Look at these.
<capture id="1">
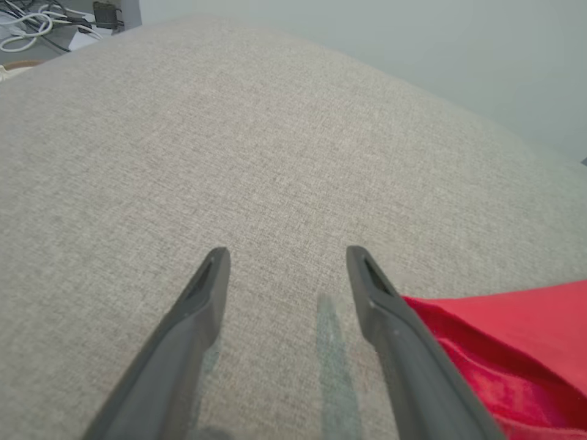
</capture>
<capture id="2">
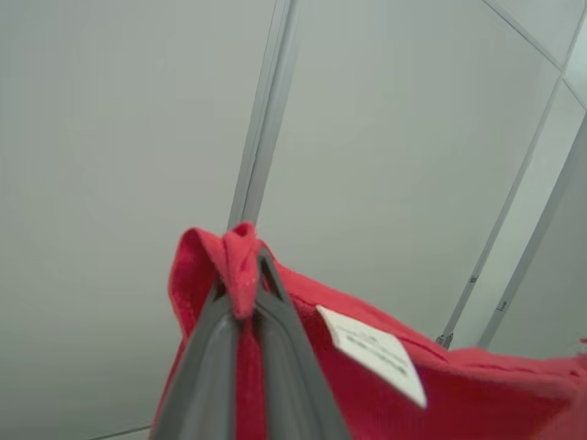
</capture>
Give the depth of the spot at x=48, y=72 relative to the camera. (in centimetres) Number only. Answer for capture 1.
18.4

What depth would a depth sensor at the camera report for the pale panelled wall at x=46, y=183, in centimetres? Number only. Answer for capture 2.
23.9

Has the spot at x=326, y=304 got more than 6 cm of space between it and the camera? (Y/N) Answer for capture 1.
Y

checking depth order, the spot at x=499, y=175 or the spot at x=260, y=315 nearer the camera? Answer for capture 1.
spot at x=260, y=315

